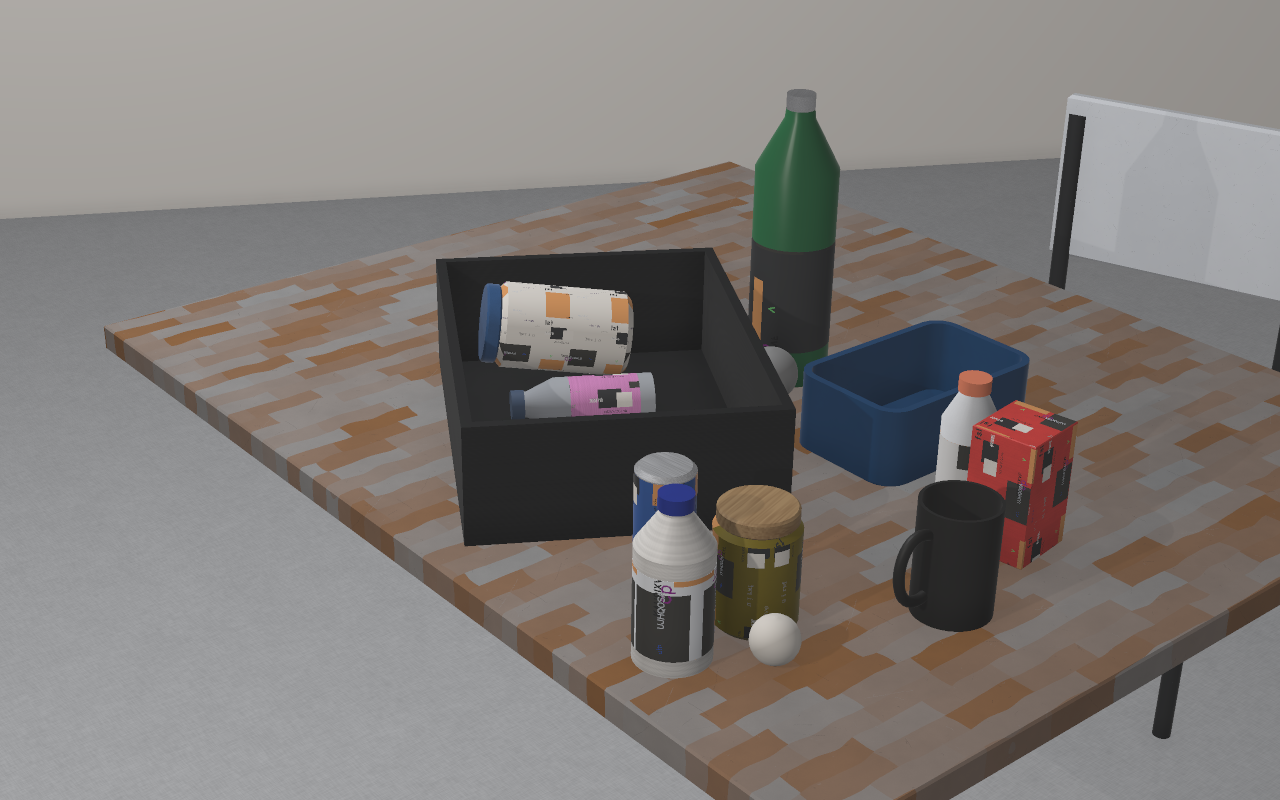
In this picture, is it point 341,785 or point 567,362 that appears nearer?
point 567,362

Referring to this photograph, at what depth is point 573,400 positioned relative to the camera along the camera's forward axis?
6.036 ft

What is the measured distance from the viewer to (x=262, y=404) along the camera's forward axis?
191.5 centimetres

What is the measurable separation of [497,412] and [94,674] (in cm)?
132.9

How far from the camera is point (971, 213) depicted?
4905 millimetres

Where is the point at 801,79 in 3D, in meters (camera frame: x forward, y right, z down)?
(5.059, 0.443, -0.879)

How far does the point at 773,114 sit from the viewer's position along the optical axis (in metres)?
5.086

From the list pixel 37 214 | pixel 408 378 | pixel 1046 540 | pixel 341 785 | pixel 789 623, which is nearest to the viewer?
pixel 789 623

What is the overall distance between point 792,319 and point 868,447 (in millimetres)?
219

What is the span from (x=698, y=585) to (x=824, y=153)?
0.603 m

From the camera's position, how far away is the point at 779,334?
194.6 cm

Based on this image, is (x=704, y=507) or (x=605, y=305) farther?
(x=605, y=305)

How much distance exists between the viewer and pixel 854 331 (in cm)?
210.8

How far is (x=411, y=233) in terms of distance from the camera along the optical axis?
185.29 inches

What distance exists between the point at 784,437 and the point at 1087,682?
0.350 meters

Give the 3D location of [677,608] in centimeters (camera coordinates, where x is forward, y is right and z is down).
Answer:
(145.3, 3.0, 16.4)

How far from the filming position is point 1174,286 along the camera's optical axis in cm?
446.8
